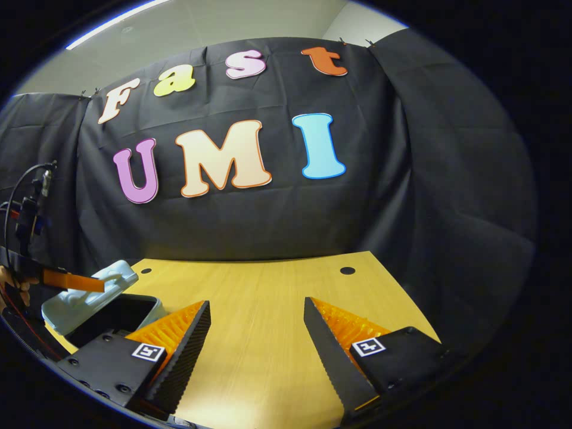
Query: Tell me: the point at column 166, row 344 or the point at column 113, row 133, which is nearer the camera?
Result: point at column 166, row 344
Query: Need depth of the point at column 291, row 120 from the camera. Measure in cm. Roughly is fine. Number only.
Result: 69
Query: how far away is the point at column 221, row 131 from the camera in this shot
Measure in cm. Roughly is fine. Number only.
Result: 67
Query: Work out how far the point at column 226, row 142 is from the camera's viewpoint. Measure in cm. Roughly is fine. Number only.
Result: 68
Query: For this image, determine the depth of the point at column 163, row 136. Measure in cm. Roughly is fine. Number only.
Result: 65
Query: Q: distance between the point at column 291, row 120 and the point at column 226, row 142? Measure in cm. Roughly is fine. Number only.
Result: 28
Query: I need to know: is the point at column 273, row 164 over 200 cm from the camera? Return a boolean.
Result: False
